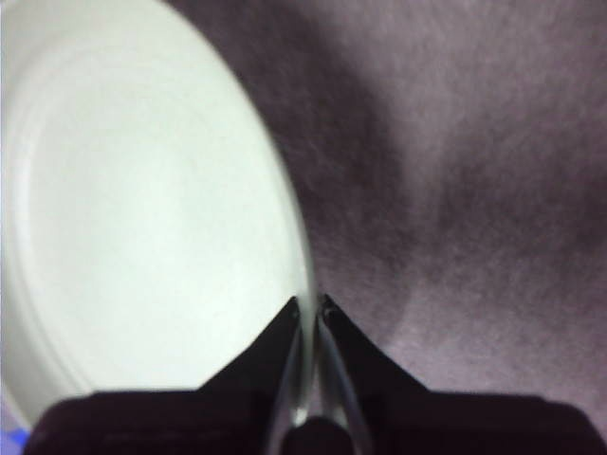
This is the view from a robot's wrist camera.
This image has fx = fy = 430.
How far does the surface at (x=542, y=48) lie from the point of view of this shot (cm)?
12.2
Tell me if the surface at (x=206, y=356) is nearer to the camera than 8 cm. Write 1 for yes and 0 for no.
0
Need depth of the surface at (x=391, y=41) from the camera. Give it in cm.
13.7
distance from camera to the surface at (x=552, y=28) (cm)?
12.0
Farther one, the surface at (x=419, y=147) or the surface at (x=261, y=359)?
surface at (x=419, y=147)
